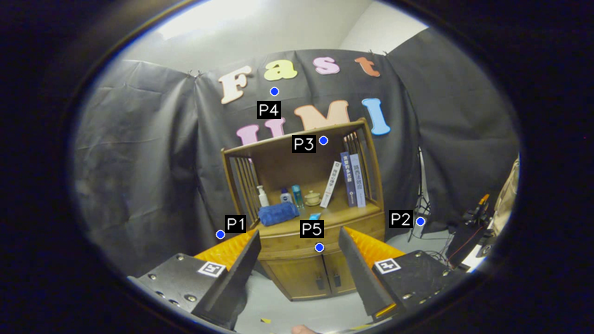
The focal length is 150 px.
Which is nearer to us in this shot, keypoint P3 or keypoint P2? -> Keypoint P3 sits closer.
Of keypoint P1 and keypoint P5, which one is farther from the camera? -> Farther: keypoint P1
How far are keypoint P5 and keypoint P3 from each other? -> Estimated: 59.2 cm.
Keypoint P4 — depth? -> Keypoint P4 sits about 82.7 cm away.
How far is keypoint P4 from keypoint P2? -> Roughly 188.4 cm in a straight line.
